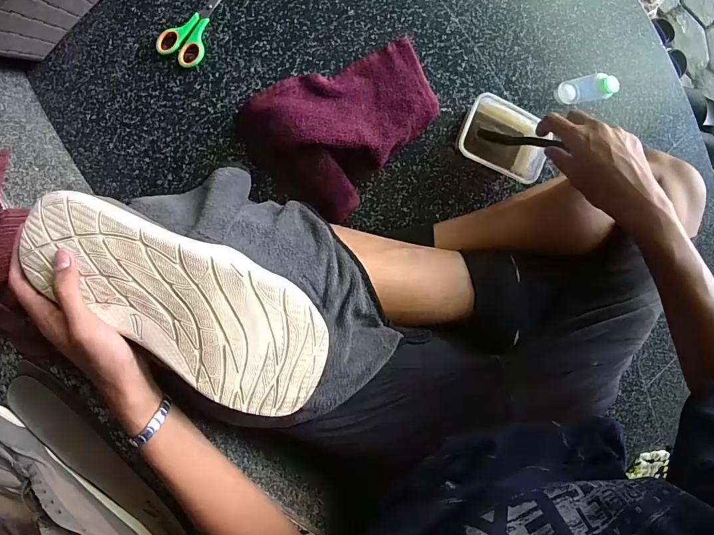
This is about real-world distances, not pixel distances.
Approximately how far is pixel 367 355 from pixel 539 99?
54.0 cm

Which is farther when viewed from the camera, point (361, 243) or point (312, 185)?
point (312, 185)

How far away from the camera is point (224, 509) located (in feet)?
1.004

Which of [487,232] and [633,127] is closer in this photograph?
[487,232]

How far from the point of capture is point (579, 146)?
0.335 meters

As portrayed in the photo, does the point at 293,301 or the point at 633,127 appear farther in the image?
the point at 633,127

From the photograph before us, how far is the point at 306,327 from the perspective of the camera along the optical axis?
306 mm

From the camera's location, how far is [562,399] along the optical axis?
37.8 cm

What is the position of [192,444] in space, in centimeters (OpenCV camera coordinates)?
(-14.2, 14.8, 30.6)

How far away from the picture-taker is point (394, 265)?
389mm

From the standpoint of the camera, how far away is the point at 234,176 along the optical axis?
35.6 cm

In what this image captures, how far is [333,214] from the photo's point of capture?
0.471 meters

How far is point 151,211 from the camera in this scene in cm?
31.8

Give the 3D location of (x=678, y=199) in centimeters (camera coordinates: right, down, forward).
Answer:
(37.1, -8.2, 36.6)

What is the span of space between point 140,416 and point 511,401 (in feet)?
1.147

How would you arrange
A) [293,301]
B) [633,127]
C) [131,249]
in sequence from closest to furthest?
[131,249] → [293,301] → [633,127]

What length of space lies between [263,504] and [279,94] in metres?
0.423

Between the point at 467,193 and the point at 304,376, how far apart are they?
0.311 meters

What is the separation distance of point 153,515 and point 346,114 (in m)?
0.507

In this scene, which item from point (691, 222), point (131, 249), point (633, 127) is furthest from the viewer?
point (633, 127)

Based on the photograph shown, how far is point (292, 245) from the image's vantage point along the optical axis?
0.342m

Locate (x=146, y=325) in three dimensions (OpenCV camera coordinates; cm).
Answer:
(-15.3, 4.2, 26.8)

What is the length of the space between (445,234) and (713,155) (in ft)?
2.878
